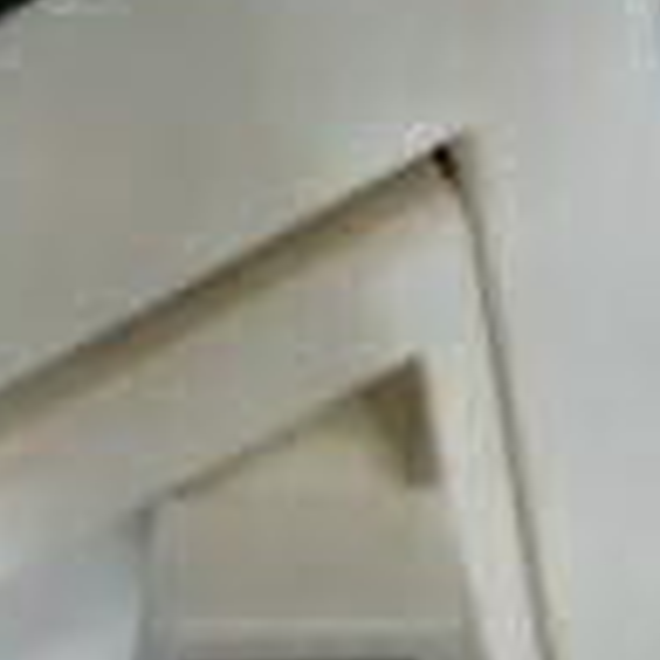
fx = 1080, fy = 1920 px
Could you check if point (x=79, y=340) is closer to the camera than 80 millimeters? No.
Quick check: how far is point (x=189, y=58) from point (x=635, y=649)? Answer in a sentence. Measured point to point, point (x=189, y=58) and point (x=635, y=649) are 58 millimeters apart.
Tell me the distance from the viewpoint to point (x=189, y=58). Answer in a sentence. Relative to the camera, point (x=189, y=58) sits at a depth of 105 millimeters.
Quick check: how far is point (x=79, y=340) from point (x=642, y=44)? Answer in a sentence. As the crow flies, point (x=79, y=340) to point (x=642, y=44) is 58 millimeters.
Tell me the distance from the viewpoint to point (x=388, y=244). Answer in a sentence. Along the camera's viewing axis, point (x=388, y=244) is 109 millimeters out.
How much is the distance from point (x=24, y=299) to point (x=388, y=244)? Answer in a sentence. Measured point to point, point (x=24, y=299) and point (x=388, y=244) are 37 millimeters apart.
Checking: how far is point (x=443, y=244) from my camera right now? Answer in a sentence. The distance from the camera to point (x=443, y=244) comes out to 109 millimeters.
